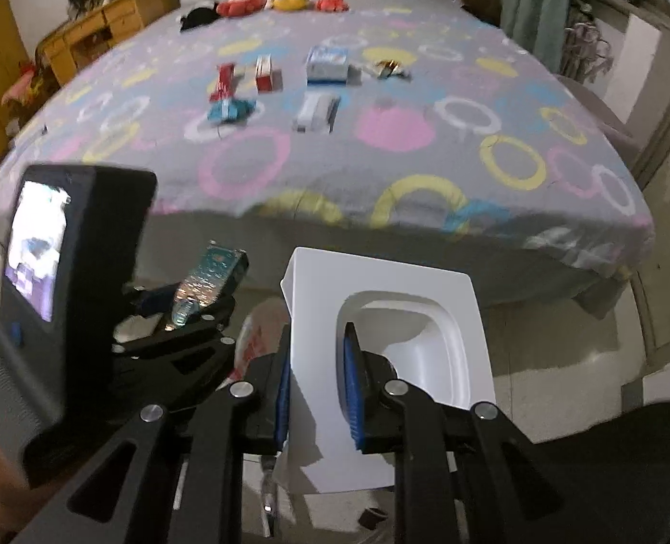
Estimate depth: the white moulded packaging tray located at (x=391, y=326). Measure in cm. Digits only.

12.7

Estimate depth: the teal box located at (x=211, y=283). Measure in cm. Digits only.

19.8

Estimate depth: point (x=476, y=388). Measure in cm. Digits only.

11.3

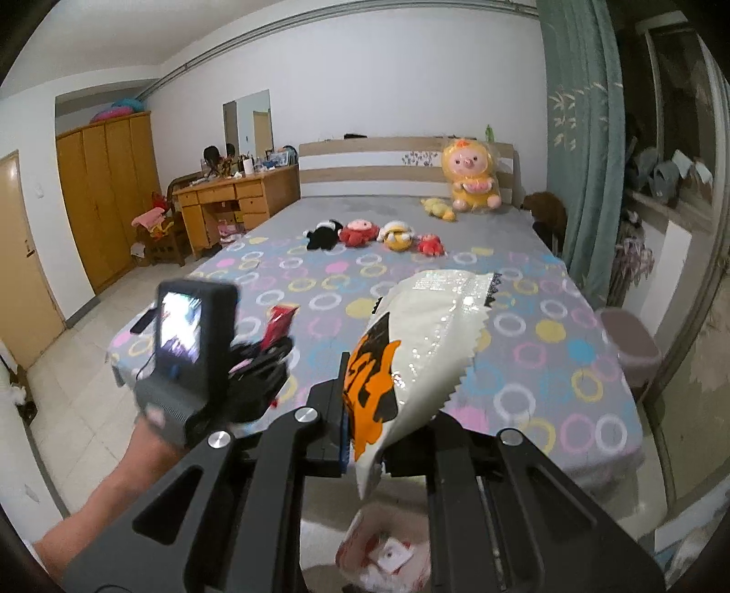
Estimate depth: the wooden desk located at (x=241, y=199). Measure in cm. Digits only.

206.7

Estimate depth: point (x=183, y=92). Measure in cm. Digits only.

215.4

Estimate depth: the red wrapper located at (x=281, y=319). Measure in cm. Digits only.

30.1

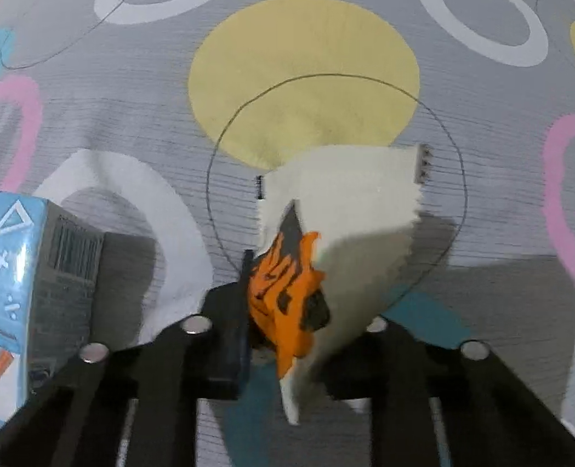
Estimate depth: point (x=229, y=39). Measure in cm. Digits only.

14.7

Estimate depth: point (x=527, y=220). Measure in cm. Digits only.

12.5

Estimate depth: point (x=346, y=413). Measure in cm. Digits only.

10.9

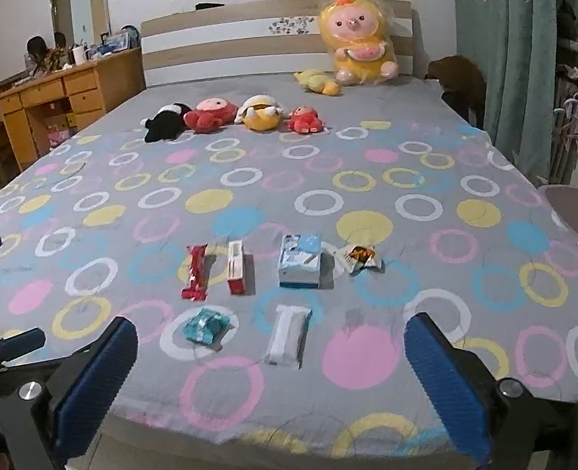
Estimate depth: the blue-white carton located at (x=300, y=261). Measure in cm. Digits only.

52.1

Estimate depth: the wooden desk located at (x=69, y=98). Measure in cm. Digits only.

173.7

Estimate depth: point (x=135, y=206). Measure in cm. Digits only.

77.2

